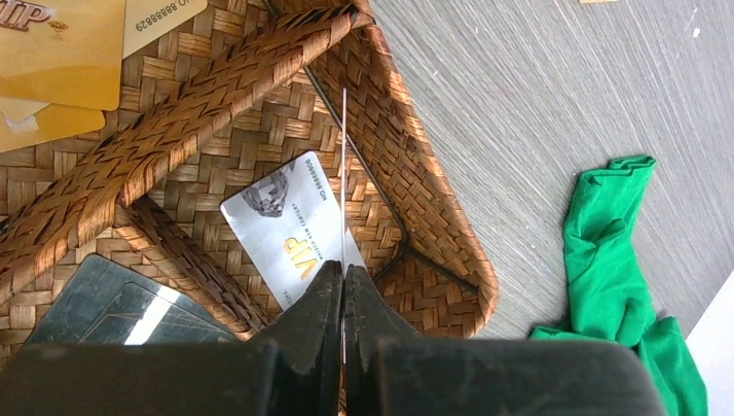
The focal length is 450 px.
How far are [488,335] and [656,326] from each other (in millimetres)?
288

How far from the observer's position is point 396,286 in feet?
0.842

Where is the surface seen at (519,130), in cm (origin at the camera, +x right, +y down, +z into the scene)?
(10.1, -5.1, 30.1)

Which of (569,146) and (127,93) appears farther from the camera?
(569,146)

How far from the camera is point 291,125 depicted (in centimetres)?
21.2

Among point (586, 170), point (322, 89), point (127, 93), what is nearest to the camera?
point (127, 93)

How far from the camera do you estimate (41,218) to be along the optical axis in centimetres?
13.1

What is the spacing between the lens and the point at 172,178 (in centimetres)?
19.1

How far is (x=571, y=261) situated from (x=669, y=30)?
0.194 meters

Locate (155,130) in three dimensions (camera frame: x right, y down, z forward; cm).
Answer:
(-7.1, -2.6, 14.8)

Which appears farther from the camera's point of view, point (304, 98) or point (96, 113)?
point (304, 98)

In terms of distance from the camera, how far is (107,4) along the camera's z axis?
15.9 centimetres

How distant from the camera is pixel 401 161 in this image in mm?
192

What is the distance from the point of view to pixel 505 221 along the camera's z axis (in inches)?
12.66

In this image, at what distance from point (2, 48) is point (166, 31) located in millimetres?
54

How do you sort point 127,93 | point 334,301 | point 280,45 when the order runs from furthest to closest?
point 127,93 > point 280,45 > point 334,301

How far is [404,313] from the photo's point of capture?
0.786 feet

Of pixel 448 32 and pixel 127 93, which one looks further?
pixel 448 32

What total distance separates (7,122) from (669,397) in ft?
1.912

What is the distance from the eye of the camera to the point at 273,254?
0.744 feet

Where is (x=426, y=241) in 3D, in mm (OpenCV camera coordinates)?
(32, 18, 240)

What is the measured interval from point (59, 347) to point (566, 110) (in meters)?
0.340

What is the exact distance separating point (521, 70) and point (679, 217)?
0.307 metres
